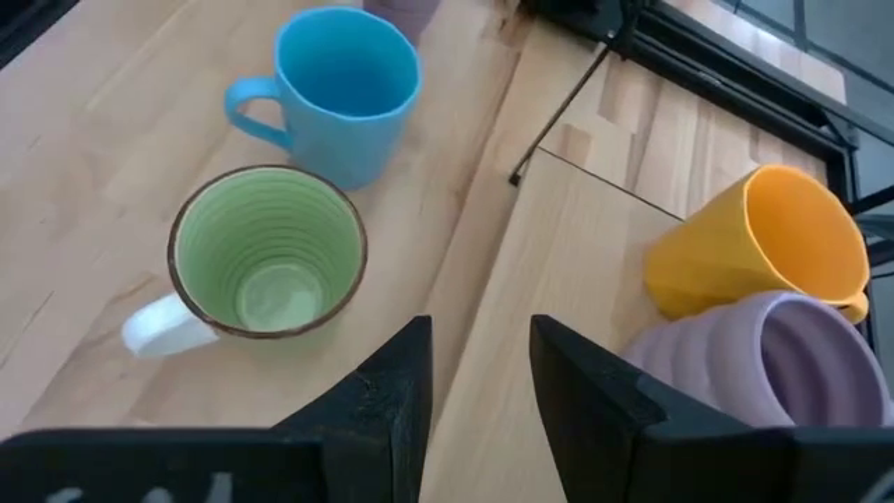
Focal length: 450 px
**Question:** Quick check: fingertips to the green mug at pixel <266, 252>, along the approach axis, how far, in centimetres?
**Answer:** Roughly 16.8 centimetres

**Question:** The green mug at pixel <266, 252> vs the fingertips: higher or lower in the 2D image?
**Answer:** Higher

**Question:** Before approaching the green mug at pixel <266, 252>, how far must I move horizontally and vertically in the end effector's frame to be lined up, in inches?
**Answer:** Left by 4.8 inches; down by 1.7 inches

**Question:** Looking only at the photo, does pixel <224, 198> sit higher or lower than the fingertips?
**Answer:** Higher

